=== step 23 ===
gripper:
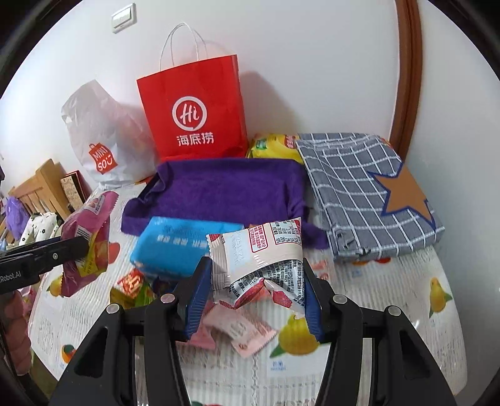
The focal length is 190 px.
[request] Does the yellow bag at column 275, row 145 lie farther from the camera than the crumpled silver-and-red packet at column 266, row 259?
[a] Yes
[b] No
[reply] [a] Yes
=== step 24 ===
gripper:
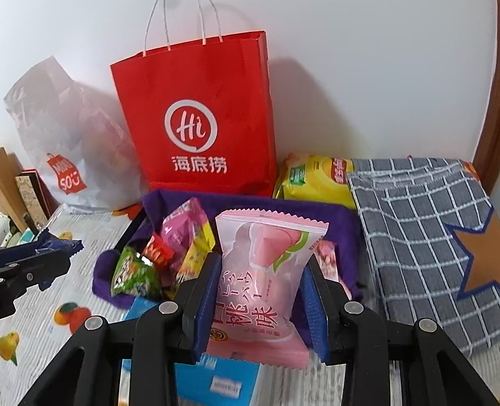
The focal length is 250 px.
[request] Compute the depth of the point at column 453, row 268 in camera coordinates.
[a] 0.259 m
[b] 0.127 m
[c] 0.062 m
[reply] [a] 0.259 m
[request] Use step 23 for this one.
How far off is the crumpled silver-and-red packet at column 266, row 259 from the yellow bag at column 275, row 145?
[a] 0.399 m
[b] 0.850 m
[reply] [a] 0.399 m
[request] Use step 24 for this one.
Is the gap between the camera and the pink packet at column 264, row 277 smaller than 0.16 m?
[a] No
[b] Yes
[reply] [b] Yes
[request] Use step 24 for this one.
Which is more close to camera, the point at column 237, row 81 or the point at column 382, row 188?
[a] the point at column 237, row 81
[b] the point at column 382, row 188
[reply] [a] the point at column 237, row 81
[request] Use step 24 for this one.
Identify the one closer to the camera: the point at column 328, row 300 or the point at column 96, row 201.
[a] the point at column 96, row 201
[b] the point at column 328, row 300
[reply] [b] the point at column 328, row 300
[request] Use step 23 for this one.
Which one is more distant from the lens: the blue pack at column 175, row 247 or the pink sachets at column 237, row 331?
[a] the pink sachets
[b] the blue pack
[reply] [b] the blue pack
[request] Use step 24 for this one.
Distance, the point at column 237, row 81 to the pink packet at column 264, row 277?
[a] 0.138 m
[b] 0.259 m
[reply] [b] 0.259 m
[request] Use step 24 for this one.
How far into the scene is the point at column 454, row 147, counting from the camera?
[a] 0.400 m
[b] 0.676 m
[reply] [a] 0.400 m
